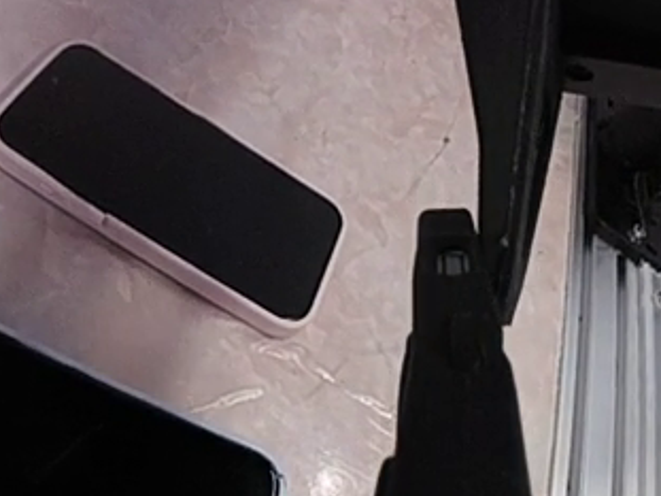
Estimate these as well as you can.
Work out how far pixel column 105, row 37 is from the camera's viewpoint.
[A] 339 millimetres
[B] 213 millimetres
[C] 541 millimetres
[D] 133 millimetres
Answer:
[A] 339 millimetres
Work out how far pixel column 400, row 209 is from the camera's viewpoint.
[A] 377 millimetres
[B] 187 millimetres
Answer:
[A] 377 millimetres
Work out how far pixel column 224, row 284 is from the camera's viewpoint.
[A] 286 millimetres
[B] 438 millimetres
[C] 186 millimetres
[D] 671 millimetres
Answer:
[A] 286 millimetres
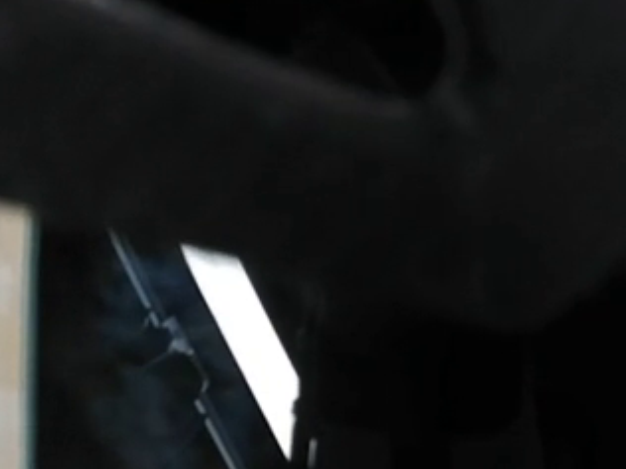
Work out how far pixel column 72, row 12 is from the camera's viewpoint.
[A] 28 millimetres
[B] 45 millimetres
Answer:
[B] 45 millimetres
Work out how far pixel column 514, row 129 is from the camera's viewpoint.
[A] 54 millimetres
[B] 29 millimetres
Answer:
[A] 54 millimetres
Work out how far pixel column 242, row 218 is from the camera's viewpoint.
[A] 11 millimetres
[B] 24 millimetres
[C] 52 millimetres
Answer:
[C] 52 millimetres
